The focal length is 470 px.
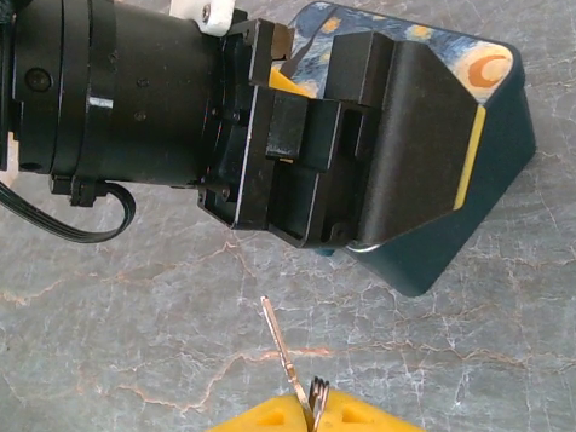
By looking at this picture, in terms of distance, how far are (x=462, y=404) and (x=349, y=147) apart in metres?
0.17

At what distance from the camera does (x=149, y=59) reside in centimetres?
14.0

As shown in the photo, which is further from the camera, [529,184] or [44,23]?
[529,184]

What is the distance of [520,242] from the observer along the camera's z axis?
25.6 cm

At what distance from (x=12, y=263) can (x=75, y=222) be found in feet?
0.35

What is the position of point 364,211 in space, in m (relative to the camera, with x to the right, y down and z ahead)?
(0.024, -0.001, 0.144)

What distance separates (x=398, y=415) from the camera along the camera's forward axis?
249mm

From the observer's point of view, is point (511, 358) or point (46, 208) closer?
point (511, 358)

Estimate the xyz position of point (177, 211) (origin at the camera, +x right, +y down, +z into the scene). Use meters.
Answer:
(-0.100, -0.004, 0.438)

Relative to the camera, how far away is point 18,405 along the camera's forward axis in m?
0.44

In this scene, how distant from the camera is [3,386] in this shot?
46.3 centimetres

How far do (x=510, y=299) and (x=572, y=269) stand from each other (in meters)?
0.04

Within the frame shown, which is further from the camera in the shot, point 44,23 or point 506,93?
point 506,93

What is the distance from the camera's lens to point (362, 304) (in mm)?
293

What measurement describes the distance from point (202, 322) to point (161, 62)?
253 millimetres

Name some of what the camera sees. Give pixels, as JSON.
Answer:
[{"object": "box", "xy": [473, 183]}, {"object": "key", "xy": [283, 350]}]

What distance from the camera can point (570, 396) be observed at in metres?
0.21

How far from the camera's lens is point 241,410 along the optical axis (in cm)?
30.5
